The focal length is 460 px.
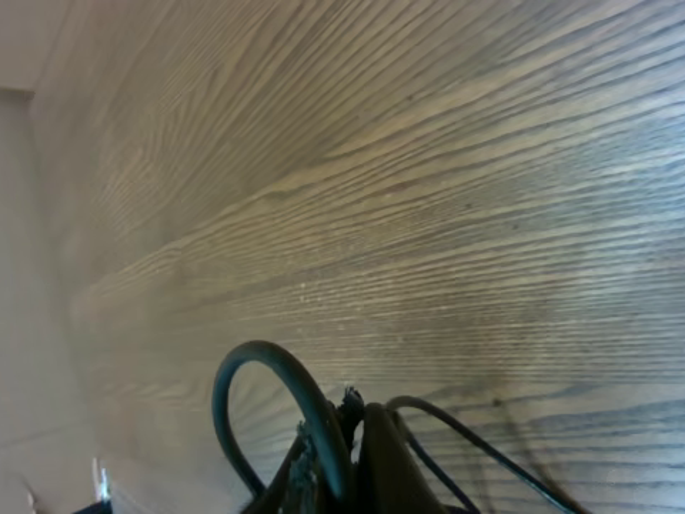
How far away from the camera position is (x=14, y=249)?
0.86m

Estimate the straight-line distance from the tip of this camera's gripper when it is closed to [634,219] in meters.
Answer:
0.16

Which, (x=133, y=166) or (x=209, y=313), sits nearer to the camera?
(x=209, y=313)

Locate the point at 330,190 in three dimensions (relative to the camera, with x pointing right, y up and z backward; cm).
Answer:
(-0.8, 4.6, -32.5)

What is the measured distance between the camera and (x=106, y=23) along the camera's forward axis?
1.885 ft

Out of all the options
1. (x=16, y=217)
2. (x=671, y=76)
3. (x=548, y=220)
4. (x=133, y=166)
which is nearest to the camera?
(x=671, y=76)

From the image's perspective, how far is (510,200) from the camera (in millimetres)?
231

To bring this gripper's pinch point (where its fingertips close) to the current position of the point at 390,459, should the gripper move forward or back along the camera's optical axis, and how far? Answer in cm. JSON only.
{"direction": "back", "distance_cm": 2.7}

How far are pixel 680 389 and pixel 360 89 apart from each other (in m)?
0.23

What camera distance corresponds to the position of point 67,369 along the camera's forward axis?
0.87m

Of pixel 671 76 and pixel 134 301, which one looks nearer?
pixel 671 76

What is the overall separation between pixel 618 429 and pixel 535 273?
3.16 inches

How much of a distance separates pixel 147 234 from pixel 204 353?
0.17 metres

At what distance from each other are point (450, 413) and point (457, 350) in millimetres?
41

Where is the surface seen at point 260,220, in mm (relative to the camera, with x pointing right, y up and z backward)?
(-68, 31, -391)

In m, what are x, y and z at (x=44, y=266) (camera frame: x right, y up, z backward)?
(-0.557, -0.017, -0.885)

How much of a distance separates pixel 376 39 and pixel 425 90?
0.167ft

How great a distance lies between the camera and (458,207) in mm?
253

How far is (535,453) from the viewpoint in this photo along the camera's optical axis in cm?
24.0

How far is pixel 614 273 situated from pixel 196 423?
48.5 cm

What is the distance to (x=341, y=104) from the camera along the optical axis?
0.31m

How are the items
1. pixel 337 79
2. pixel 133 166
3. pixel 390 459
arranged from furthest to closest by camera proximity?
pixel 133 166, pixel 337 79, pixel 390 459

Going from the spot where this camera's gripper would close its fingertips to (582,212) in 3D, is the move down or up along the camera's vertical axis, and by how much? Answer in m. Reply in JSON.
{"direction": "up", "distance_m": 0.055}

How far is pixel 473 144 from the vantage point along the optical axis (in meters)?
0.24

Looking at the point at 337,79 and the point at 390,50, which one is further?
the point at 337,79

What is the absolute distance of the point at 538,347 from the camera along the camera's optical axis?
0.757 feet

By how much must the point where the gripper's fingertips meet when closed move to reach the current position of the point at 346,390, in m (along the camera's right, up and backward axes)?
(0.000, -0.064, -0.248)
